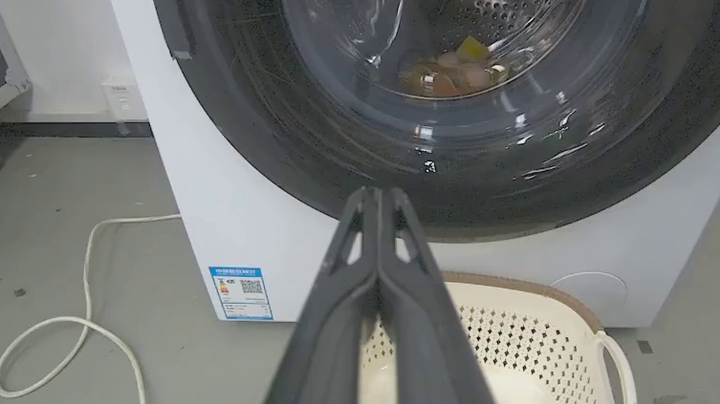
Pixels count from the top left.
Give me the depth of the spot at (x=148, y=271).
Answer: 32.5 inches
Give me the depth of the spot at (x=241, y=77).
Answer: 16.5 inches
Give me the depth of the spot at (x=219, y=27).
Answer: 15.5 inches
Give me the depth of the spot at (x=159, y=279).
Answer: 31.8 inches
Give me the depth of the spot at (x=426, y=118).
Answer: 19.2 inches
Give me the depth of the spot at (x=340, y=171).
Answer: 18.4 inches
